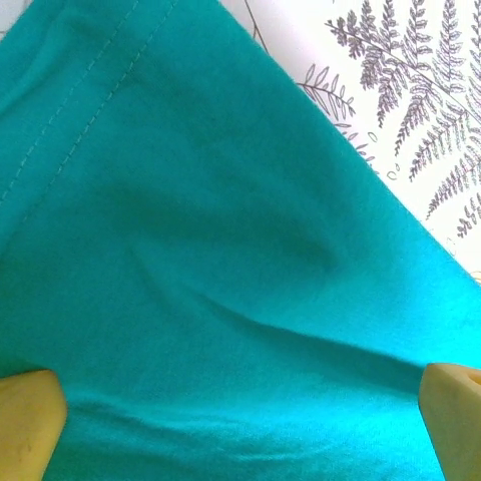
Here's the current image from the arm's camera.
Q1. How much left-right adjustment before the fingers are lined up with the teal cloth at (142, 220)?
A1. left by 24 mm

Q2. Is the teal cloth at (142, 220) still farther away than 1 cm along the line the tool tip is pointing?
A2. yes

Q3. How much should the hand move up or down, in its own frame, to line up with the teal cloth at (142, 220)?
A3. up by 33 mm

